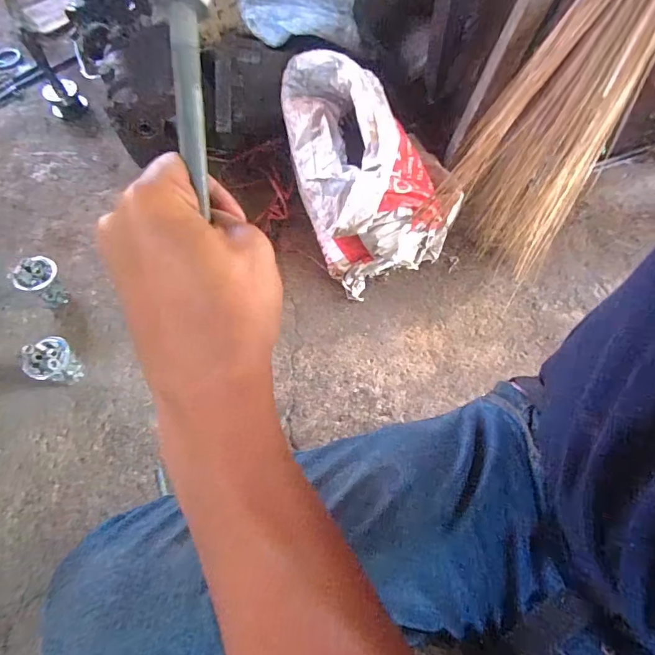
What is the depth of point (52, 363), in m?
0.733
